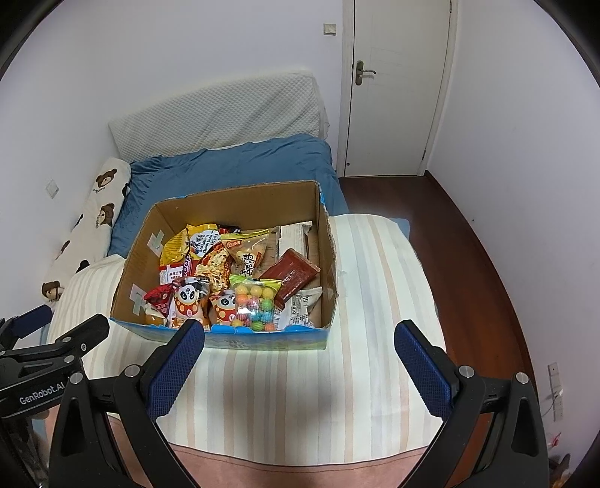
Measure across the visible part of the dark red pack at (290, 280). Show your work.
Real span ≈ 5.8 cm
Opposite edges: (274, 263), (299, 290)
Apparent span = √((299 − 274)² + (290 − 263)²) = 37 px
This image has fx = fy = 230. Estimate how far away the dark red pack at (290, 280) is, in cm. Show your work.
Depth = focal length × real span ÷ apparent span = 230 × 5.8 ÷ 37 = 36.1 cm
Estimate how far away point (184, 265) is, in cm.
37.1
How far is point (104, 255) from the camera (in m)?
0.85
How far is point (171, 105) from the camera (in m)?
1.10
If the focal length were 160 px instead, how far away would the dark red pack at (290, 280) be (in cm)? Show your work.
Depth = focal length × real span ÷ apparent span = 160 × 5.8 ÷ 37 = 25.1 cm
